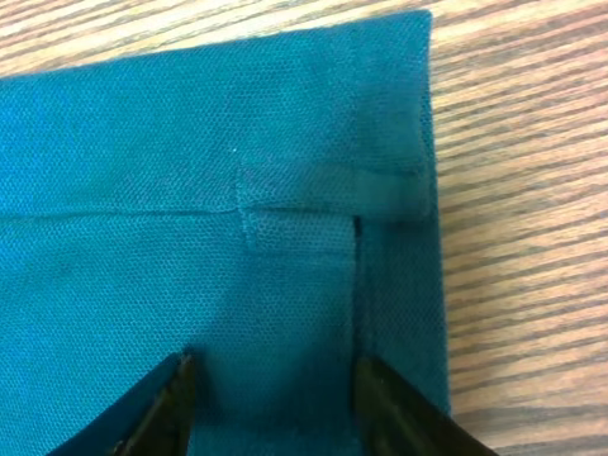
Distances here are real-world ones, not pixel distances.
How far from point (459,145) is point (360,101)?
26mm
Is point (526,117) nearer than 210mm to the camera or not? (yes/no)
yes
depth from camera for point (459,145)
100mm
